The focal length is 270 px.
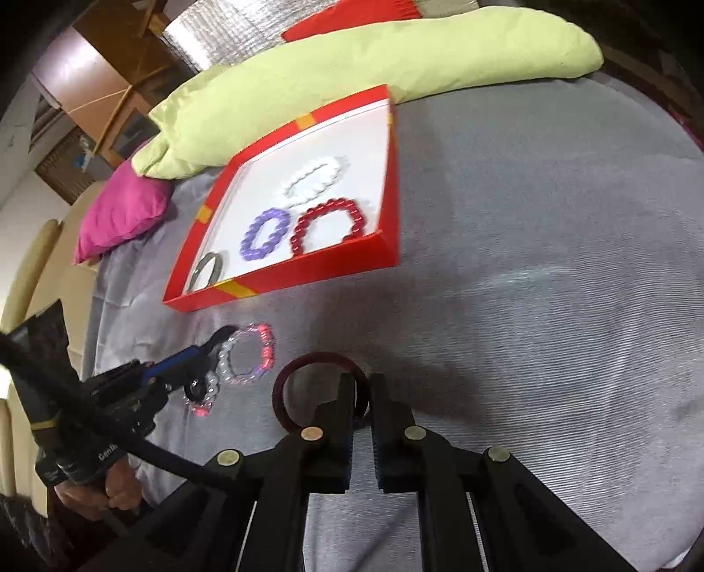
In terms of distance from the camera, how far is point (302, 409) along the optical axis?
0.478 ft

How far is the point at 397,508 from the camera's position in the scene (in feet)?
0.335

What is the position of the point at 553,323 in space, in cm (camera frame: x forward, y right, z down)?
(10.6, 9.5, 0.6)

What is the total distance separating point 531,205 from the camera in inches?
5.39

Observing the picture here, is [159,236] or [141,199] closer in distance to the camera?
[141,199]

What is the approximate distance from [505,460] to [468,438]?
0.145 ft

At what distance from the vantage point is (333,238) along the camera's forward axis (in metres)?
0.187

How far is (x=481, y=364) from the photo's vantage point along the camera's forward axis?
11.5cm

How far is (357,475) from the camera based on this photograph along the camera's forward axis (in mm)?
118

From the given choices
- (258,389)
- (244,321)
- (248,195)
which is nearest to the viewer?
(258,389)

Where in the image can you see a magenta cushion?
(123, 211)

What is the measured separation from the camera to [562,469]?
0.077 m

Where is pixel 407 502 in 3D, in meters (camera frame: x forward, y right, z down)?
(0.102, 0.024, 0.090)

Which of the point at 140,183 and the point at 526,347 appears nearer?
the point at 526,347

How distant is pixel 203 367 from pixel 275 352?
0.210ft

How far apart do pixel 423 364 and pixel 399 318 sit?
0.029 m

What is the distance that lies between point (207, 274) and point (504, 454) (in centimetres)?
30.4

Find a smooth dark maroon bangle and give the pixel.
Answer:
[302, 361]

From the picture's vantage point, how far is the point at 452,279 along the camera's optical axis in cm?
14.0
